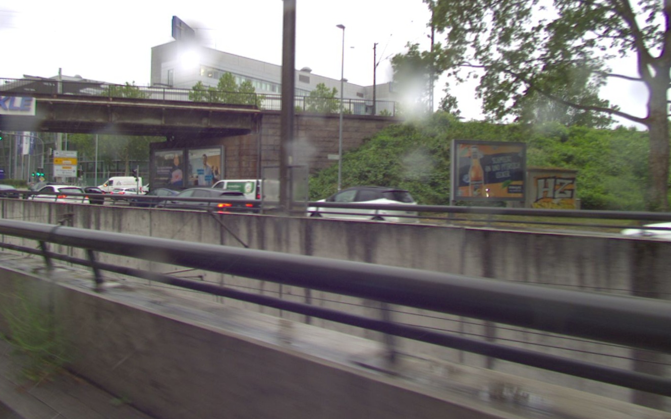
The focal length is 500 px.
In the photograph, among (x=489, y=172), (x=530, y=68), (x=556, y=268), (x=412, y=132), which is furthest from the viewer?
(x=412, y=132)

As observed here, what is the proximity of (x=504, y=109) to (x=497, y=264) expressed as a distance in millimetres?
17139

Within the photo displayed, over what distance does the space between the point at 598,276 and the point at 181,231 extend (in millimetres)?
10950

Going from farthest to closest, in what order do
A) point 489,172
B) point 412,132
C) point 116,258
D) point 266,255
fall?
point 412,132 → point 489,172 → point 116,258 → point 266,255

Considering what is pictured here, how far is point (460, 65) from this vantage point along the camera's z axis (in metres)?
24.9

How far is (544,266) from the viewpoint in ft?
29.9

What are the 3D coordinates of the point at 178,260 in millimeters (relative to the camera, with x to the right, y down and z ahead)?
(-4837, 1523, 15213)

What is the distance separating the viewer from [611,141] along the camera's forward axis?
37062mm

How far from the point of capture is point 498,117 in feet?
85.8

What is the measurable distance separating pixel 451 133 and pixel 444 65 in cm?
1190

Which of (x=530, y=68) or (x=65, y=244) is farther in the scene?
(x=530, y=68)

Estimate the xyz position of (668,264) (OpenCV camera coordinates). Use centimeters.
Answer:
(494, 78, 816)

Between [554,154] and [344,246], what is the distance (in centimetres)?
2705

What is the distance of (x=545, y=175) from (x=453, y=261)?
1816cm

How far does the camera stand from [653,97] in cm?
1998

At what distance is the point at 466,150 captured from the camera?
79.3 ft

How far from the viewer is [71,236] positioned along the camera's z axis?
63.3 ft

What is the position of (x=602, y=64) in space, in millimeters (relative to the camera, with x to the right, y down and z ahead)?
(10383, -5559, 20562)

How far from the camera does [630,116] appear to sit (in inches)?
809

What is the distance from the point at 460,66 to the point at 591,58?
6.35 meters

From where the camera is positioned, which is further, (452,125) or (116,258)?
(452,125)

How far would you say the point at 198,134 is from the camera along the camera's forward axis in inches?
1307

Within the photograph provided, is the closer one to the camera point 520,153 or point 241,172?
point 520,153
